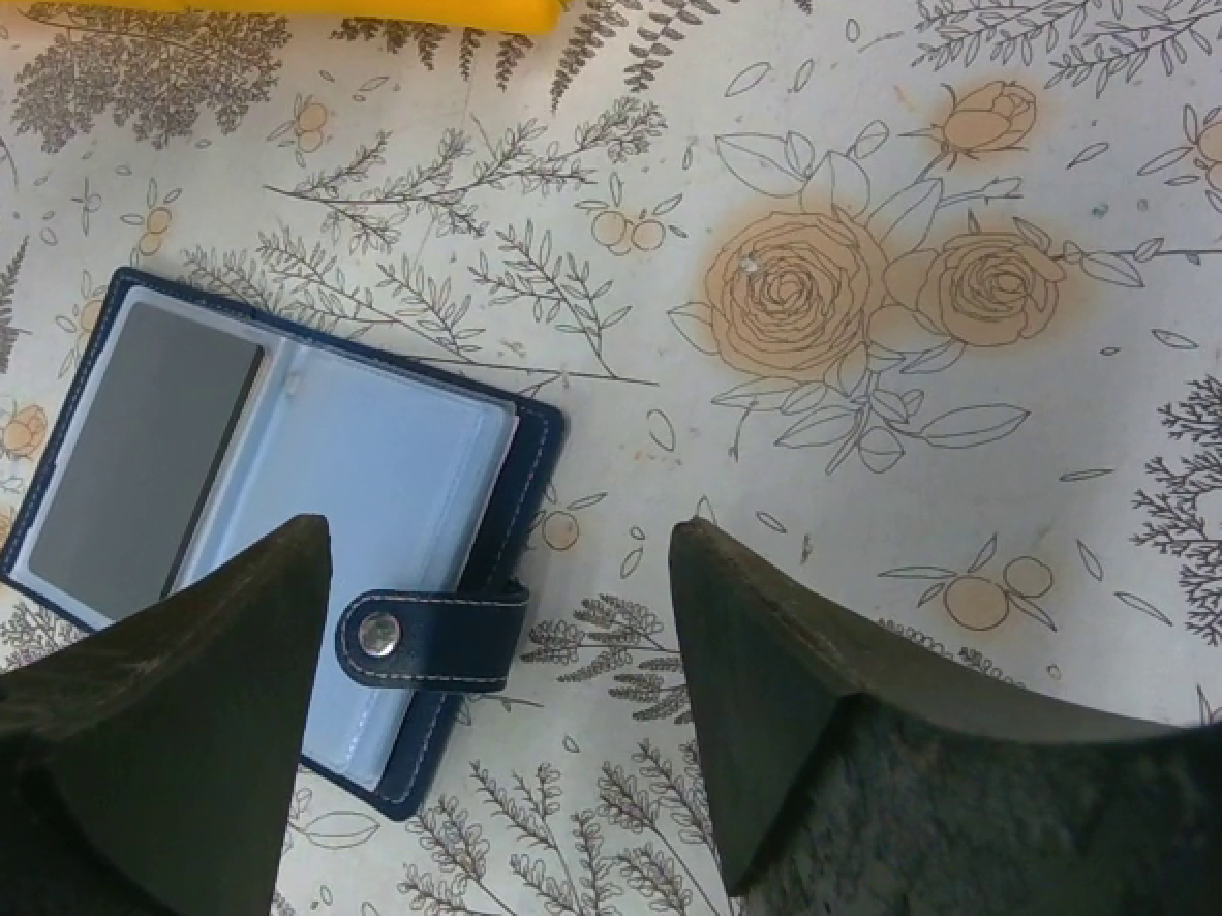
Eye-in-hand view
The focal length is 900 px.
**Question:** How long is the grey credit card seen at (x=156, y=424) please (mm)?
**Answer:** It comes to about 86 mm.

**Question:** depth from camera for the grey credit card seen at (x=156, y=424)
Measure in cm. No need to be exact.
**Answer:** It's about 25 cm away.

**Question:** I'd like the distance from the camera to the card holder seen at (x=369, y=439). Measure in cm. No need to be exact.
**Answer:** 23 cm, roughly.

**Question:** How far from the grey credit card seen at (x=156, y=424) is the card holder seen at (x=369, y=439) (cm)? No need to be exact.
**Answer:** Somewhere around 7 cm.

